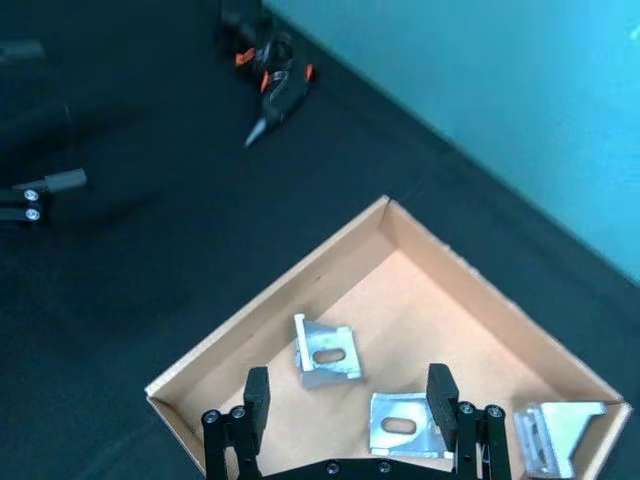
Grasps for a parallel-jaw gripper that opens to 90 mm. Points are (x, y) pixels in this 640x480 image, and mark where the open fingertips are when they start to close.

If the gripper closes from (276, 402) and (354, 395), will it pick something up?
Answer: No

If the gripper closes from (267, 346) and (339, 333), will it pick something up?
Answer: Yes

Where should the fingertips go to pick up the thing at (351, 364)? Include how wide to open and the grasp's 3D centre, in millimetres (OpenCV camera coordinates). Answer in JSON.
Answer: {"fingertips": [[269, 400], [355, 335]], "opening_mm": 69, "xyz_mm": [-3, 81, 254]}

